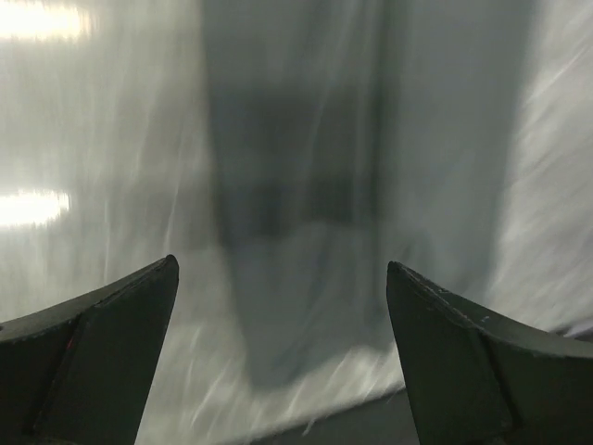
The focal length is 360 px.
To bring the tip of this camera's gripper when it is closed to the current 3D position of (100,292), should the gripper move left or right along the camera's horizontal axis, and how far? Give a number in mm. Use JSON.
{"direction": "left", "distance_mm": 51}

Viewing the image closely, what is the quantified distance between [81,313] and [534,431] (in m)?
0.098

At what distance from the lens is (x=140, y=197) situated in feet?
0.587

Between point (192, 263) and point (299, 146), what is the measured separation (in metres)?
0.088

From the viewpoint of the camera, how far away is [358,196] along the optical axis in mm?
229

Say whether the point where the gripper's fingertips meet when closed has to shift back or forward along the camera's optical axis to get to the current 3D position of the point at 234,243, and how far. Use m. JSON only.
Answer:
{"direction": "forward", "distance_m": 0.058}

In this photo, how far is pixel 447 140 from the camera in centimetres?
24.2

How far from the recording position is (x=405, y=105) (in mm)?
220

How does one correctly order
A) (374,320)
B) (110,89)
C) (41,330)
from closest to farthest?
1. (41,330)
2. (110,89)
3. (374,320)

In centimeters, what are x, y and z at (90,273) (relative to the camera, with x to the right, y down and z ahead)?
(-10.4, 2.5, 18.2)

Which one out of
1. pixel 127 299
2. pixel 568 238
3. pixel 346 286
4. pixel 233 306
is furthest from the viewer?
pixel 568 238

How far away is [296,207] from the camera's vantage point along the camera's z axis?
0.215 meters

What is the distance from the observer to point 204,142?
0.598 ft

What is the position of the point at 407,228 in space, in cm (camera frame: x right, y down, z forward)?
(7.9, 0.3, 25.5)

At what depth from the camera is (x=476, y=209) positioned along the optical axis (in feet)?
0.905

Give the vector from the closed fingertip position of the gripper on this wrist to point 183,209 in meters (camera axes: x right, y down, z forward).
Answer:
(-0.052, -0.025, 0.040)

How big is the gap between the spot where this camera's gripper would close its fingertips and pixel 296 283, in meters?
0.087

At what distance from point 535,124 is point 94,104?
291mm

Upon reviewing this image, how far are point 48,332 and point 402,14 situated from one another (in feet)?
0.711

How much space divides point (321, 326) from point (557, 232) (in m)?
0.242

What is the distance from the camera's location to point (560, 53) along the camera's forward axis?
254 mm

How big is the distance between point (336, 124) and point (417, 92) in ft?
0.189

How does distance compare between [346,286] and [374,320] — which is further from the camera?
[374,320]

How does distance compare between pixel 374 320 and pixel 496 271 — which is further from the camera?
pixel 496 271

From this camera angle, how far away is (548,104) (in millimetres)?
267

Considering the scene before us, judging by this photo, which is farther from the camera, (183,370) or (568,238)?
(568,238)

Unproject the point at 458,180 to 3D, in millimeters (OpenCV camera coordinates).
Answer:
(116, -32, 258)
